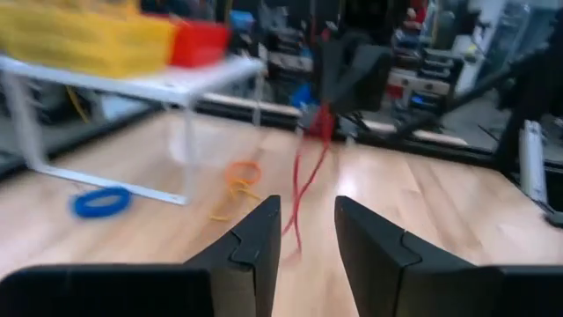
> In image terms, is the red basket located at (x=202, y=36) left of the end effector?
Yes.
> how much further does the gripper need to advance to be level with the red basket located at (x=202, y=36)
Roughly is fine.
Roughly 32 cm.
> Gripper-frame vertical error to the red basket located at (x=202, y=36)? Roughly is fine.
Up 8 cm.
